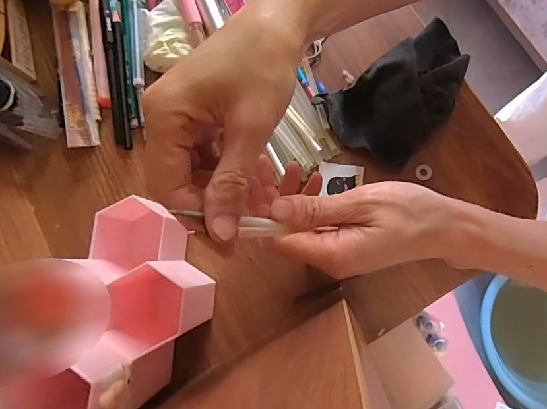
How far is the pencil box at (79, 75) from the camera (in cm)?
36.8
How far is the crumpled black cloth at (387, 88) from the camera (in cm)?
36.2
